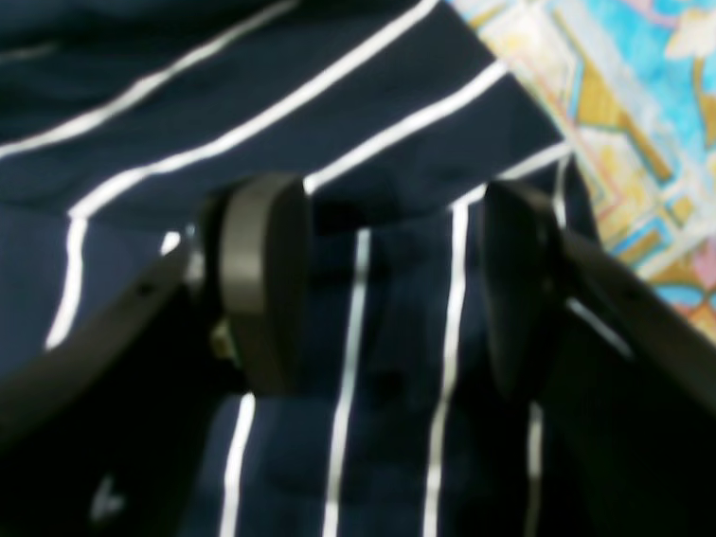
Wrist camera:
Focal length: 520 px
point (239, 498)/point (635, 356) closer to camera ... Point (635, 356)
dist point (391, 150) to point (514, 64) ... 0.043 m
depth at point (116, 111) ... 0.151 m
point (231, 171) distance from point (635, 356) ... 0.114 m
